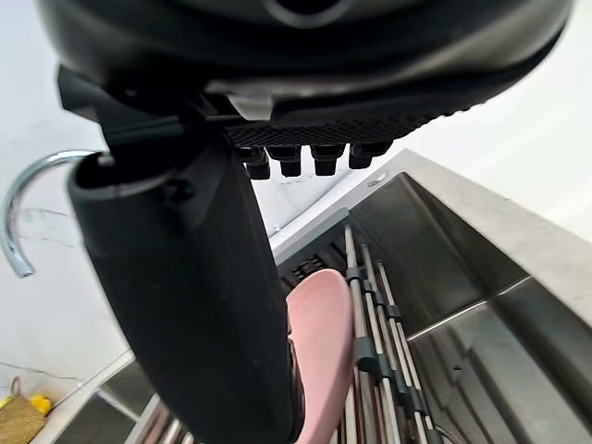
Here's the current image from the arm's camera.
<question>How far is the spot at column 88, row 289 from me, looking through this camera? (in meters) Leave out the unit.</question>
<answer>0.603</answer>
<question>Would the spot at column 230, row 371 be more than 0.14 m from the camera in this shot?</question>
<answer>No.</answer>
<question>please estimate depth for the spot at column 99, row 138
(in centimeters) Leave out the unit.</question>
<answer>46.4</answer>
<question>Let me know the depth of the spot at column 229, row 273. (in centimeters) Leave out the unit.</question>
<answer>5.7</answer>
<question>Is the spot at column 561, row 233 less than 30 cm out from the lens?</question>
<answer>Yes.</answer>
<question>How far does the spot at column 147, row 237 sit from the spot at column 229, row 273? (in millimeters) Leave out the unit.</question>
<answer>17</answer>
